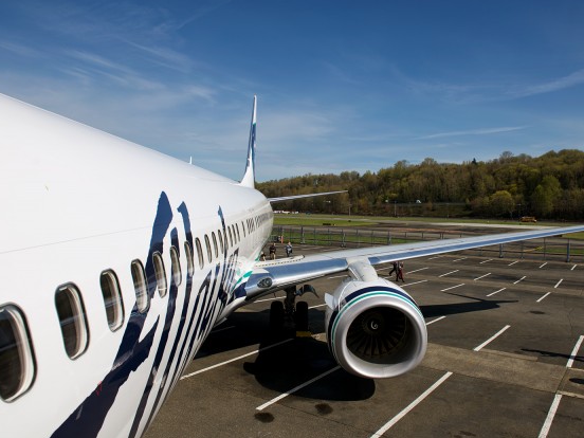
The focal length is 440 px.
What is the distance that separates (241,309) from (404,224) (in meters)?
57.7

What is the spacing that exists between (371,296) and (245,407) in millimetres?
2971

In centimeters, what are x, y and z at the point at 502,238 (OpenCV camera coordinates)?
(630, 59, 1313)

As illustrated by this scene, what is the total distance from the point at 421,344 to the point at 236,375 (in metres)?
4.07

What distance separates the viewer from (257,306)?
15758 mm

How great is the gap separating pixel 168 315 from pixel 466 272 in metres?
22.5

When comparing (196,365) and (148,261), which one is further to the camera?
(196,365)

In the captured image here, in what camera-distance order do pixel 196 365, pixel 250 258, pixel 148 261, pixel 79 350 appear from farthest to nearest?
pixel 250 258, pixel 196 365, pixel 148 261, pixel 79 350

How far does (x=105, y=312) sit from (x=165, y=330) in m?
1.41

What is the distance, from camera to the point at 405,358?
24.2ft

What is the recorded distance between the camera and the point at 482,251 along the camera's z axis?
113 feet

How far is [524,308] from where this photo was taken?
15.7 m

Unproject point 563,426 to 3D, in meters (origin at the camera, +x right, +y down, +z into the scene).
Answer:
(4.43, 3.40, 7.16)

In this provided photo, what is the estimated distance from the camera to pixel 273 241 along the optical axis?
136 feet

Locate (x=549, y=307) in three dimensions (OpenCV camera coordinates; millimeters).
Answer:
(9356, 3213, 15898)

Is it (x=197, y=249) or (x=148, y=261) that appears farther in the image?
(x=197, y=249)

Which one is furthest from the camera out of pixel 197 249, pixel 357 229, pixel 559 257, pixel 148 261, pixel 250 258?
pixel 357 229

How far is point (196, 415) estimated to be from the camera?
7.45 m

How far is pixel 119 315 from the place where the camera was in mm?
3461

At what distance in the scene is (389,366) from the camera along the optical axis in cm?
739

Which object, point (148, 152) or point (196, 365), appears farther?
point (196, 365)

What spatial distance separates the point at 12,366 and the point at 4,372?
0.06 m

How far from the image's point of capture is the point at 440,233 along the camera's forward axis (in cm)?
4913
